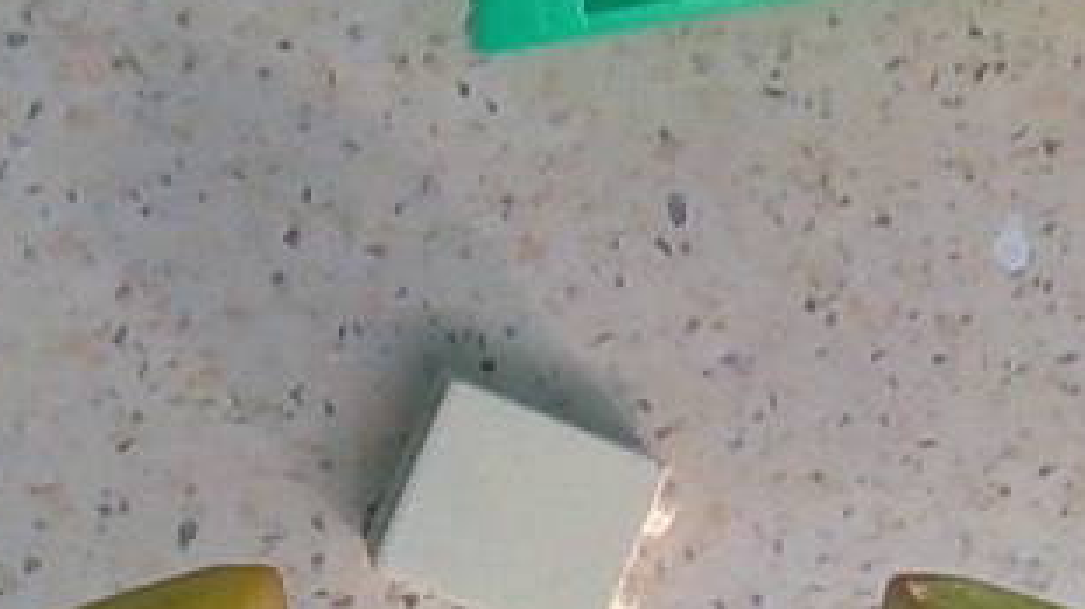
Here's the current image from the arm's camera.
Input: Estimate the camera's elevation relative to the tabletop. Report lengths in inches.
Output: approx. 8.8 inches
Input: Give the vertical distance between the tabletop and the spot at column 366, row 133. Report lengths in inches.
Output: approx. 0.0 inches
